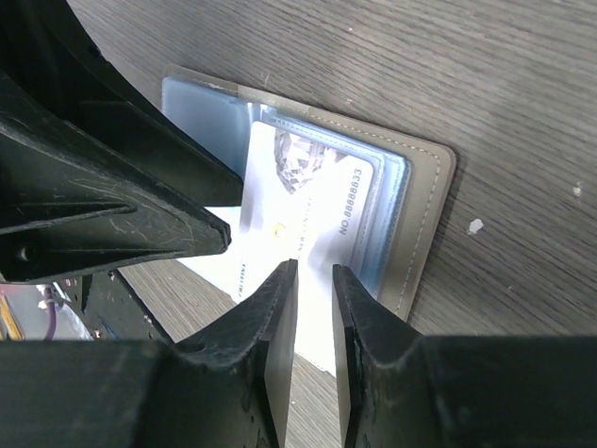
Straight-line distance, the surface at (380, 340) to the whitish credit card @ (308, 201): 0.084 m.
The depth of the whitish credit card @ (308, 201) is 0.154 m.
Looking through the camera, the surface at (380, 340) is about 0.077 m away.
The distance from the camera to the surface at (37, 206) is 0.147 m.
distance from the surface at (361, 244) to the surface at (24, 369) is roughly 0.117 m
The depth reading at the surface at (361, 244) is 0.142 m.
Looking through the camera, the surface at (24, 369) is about 0.034 m away.
